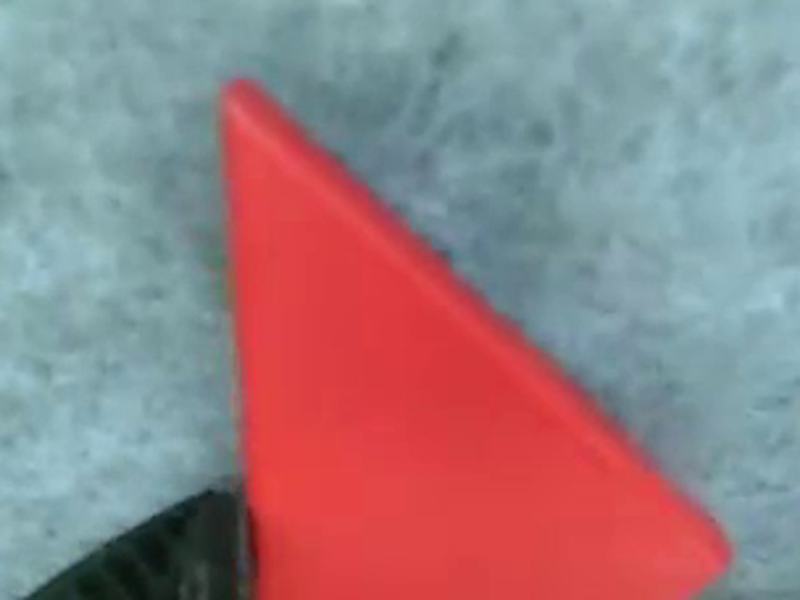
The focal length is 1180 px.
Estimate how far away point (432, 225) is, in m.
0.112
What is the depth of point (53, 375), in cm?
12.0
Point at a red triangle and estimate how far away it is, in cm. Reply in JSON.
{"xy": [464, 530], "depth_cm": 11.3}
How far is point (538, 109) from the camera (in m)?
0.107
